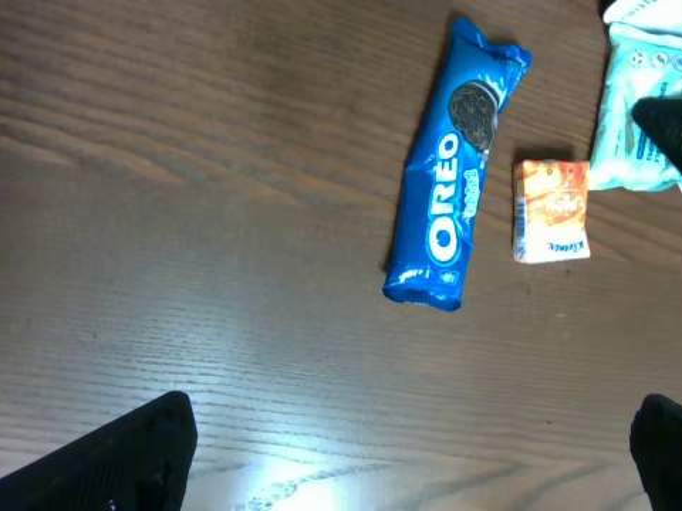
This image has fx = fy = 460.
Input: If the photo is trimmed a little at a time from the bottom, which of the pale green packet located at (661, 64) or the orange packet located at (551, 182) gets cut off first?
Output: the orange packet
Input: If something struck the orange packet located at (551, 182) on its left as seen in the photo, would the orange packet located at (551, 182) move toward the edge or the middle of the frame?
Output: the edge
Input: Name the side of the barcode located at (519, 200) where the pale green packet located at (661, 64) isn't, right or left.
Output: left
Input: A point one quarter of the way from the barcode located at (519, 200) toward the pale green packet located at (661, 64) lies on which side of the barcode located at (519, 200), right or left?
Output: right
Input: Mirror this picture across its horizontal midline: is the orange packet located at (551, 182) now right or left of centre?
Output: right
